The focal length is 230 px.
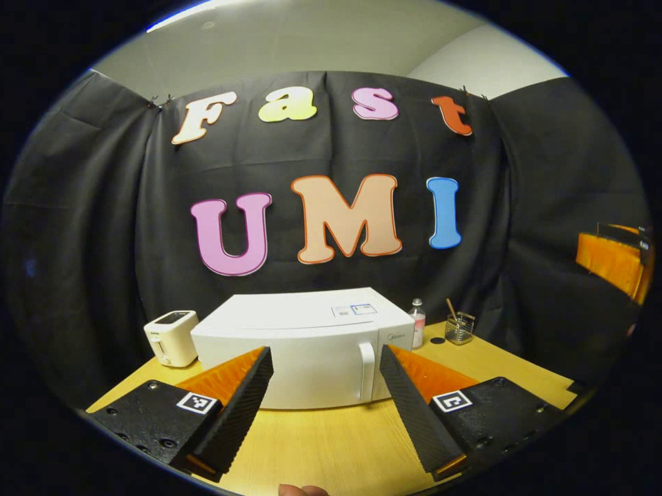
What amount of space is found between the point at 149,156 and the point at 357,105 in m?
0.90

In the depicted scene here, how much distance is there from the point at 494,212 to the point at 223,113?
120.9 centimetres

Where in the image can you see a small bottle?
[417,322]

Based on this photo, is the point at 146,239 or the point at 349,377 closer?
the point at 349,377

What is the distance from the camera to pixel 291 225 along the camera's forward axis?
0.69m

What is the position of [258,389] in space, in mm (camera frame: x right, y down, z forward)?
(-42, 94, 99)

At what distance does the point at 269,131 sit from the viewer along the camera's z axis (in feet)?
2.19

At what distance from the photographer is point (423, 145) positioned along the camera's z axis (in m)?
0.71

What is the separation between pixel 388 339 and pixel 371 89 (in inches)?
39.65

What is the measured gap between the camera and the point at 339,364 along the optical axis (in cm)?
32.0

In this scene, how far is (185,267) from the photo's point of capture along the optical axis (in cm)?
66.5

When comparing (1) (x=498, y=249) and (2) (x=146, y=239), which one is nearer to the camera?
(2) (x=146, y=239)

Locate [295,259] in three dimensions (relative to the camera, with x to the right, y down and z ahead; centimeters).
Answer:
(-11.3, 4.1, 69.4)

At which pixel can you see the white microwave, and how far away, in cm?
[303, 351], 31.0 cm

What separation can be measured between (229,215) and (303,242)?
0.27m

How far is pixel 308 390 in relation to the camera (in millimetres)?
317

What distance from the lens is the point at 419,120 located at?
0.71 meters

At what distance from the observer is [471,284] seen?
76.1cm

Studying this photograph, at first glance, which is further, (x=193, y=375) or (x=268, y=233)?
(x=268, y=233)

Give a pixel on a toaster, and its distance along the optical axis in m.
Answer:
(172, 337), 0.458 m
